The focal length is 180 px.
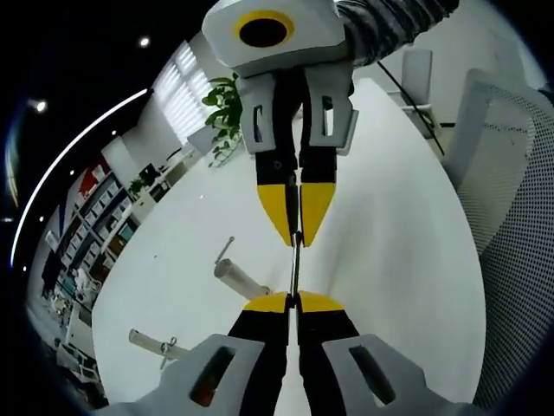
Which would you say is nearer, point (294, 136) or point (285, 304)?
point (285, 304)

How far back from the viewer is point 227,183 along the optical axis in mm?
478

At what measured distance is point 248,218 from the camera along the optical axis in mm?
299

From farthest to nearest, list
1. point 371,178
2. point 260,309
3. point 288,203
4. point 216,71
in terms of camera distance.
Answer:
point 216,71, point 371,178, point 288,203, point 260,309

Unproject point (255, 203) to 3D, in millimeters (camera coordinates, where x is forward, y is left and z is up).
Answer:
(325, 59, 16)

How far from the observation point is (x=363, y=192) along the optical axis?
0.739 ft

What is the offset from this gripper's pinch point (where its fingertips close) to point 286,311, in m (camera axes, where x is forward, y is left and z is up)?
(-0.032, 0.004, 0.008)

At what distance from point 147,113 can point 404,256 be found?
5.441 m

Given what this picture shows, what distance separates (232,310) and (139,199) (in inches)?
110.38

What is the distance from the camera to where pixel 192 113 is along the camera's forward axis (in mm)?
2836

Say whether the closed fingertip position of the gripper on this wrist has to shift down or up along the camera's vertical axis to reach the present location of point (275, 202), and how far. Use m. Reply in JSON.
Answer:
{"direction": "up", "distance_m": 0.065}

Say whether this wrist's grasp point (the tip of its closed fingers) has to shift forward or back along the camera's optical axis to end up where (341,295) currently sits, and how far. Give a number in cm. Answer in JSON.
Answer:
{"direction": "forward", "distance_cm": 2.8}

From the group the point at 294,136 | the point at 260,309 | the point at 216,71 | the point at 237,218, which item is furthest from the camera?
the point at 216,71

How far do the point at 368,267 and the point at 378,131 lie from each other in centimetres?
31.5

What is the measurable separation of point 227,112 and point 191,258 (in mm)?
621

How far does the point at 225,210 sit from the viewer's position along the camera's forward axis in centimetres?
36.2

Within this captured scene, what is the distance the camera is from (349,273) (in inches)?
6.17

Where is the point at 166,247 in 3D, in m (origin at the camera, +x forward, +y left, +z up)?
(0.375, 0.301, -0.087)

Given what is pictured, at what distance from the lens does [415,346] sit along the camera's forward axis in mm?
82

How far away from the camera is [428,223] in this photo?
0.488ft

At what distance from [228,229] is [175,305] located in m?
0.161

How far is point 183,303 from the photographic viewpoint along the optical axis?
0.698 feet

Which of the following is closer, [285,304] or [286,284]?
[285,304]

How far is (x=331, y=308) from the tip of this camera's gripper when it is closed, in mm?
38

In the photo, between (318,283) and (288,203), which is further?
(318,283)

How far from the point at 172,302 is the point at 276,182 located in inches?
10.34

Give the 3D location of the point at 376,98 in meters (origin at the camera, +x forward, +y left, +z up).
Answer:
(0.551, -0.341, 0.440)
